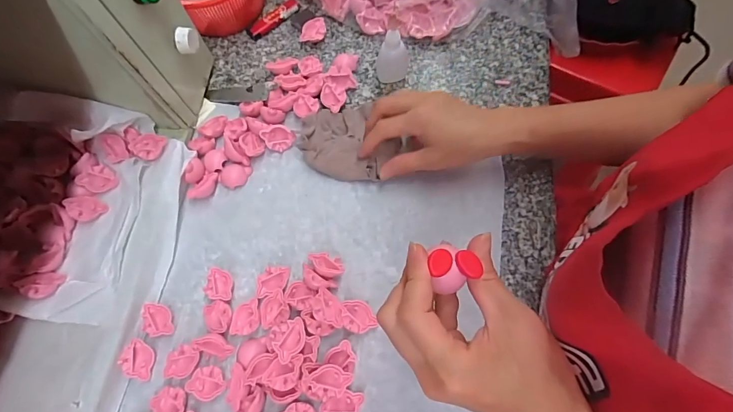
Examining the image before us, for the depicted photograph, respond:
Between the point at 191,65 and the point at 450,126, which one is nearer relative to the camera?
the point at 450,126

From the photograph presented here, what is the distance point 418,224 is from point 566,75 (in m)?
0.54

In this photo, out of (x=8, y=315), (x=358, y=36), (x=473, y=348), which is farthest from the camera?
(x=358, y=36)

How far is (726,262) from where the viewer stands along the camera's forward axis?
0.620ft

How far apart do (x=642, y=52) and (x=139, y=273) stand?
0.86 meters

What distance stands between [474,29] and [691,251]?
368mm

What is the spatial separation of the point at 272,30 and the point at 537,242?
0.41 metres

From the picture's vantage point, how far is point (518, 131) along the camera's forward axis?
1.152 ft

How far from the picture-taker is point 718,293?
0.606 ft

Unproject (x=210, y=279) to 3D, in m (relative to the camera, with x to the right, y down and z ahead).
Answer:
(-0.154, 0.073, 0.372)

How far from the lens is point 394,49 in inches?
16.37

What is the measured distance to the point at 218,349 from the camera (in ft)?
1.13

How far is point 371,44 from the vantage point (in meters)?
0.48

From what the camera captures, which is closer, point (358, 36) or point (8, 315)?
point (8, 315)

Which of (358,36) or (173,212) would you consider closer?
(173,212)

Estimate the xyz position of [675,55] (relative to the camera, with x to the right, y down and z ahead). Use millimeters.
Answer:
(555, -271, 735)

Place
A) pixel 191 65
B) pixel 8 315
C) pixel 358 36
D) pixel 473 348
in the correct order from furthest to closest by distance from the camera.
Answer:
pixel 358 36 → pixel 191 65 → pixel 8 315 → pixel 473 348

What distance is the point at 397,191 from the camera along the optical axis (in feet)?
1.34

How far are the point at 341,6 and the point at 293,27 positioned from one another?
0.07 meters

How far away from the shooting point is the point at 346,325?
0.34m

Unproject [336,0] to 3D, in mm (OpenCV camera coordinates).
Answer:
(-38, -251, 479)

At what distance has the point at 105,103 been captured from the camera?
0.39 metres

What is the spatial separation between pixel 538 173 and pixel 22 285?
1.697ft
